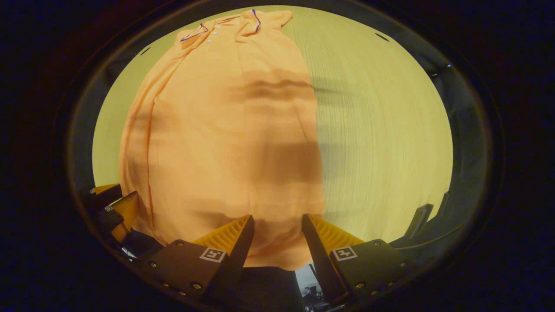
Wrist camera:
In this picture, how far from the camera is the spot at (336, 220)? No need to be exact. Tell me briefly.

12 cm.

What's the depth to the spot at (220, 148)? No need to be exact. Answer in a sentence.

It's about 12 cm away.

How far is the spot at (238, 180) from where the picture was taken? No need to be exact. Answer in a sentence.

It's about 12 cm away.

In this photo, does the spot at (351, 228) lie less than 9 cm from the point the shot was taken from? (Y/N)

N.

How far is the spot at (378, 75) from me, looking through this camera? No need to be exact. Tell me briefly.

Approximately 12 cm.

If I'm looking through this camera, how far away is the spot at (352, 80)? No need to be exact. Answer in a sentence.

The depth is 12 cm.

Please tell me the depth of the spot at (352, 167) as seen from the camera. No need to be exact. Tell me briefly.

Roughly 12 cm from the viewpoint.

